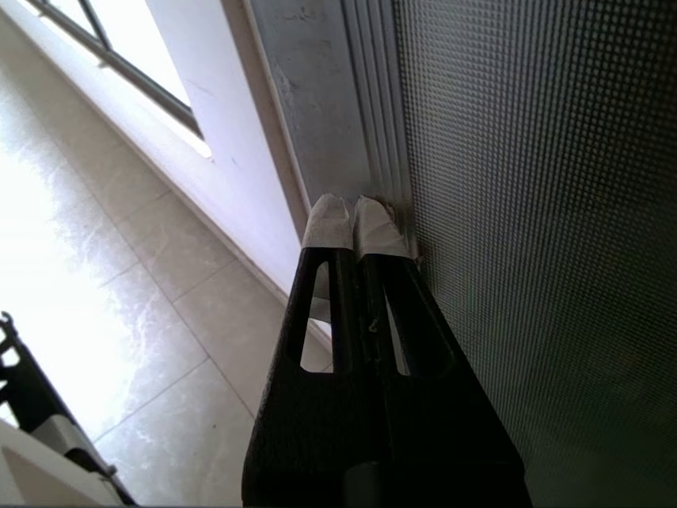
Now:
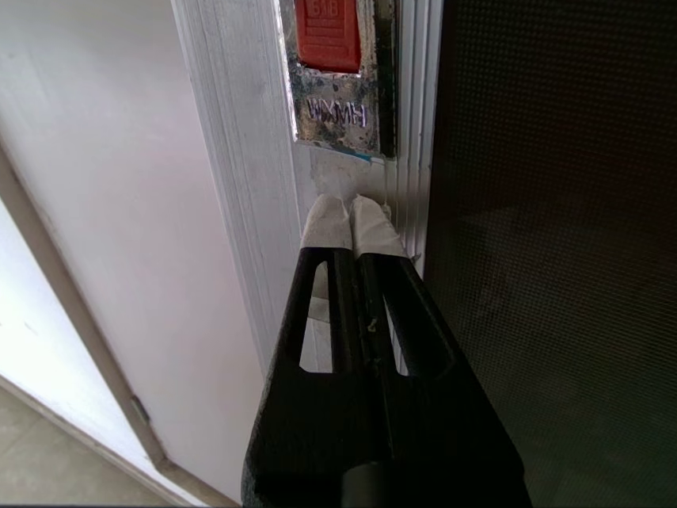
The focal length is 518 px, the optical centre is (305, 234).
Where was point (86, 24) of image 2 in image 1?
out of view
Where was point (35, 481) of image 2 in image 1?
[225, 308]
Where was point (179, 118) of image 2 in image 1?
out of view
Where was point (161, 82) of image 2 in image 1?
out of view
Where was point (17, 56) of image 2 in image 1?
out of view
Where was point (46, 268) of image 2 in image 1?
[256, 95]
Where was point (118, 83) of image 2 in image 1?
out of view
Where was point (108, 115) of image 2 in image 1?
out of view
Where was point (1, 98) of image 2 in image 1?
out of view
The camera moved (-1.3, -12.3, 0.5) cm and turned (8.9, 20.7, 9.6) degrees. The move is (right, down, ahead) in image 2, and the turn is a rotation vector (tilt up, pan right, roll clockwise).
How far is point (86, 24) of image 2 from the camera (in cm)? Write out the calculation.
In image 1: out of view, so can't triangulate
Depth ≈ 46.7 cm
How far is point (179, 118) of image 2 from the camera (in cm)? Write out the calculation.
In image 1: out of view, so can't triangulate
Depth ≈ 47.2 cm
